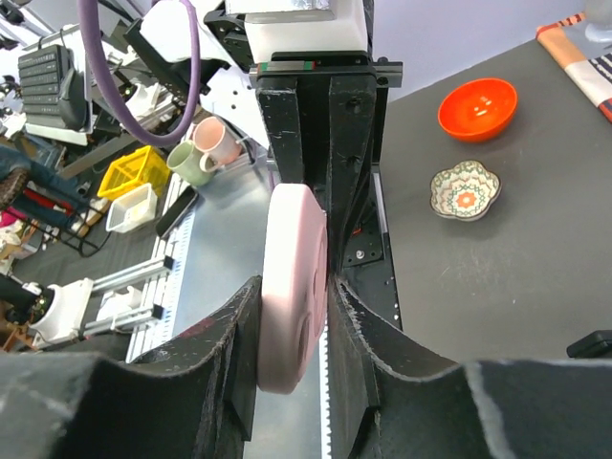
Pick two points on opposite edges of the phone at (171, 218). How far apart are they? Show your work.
Physical size ≈ 14.4 cm
Edges: (158, 234), (195, 190)
Size in pixels = √((195 - 158)² + (234 - 190)²) = 57 px
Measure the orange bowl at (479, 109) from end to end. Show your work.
Physical size ≈ 11.5 cm
Edges: (452, 136), (507, 81)
Size in pixels = √((507 - 452)² + (136 - 81)²) = 78 px
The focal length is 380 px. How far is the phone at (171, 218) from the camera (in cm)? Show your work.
Distance from the camera = focal length · physical size / size in pixels = 380 · 14.4 / 57 = 96.0 cm
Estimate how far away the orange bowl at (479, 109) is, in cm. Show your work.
Distance from the camera = focal length · physical size / size in pixels = 380 · 11.5 / 78 = 56.0 cm
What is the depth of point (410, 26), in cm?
67.2
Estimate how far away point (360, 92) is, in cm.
17.6
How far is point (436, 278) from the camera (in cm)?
53.4
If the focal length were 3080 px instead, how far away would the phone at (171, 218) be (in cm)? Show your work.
Distance from the camera = focal length · physical size / size in pixels = 3080 · 14.4 / 57 = 778.1 cm
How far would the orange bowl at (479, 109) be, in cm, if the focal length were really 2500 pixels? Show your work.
Distance from the camera = focal length · physical size / size in pixels = 2500 · 11.5 / 78 = 368.6 cm
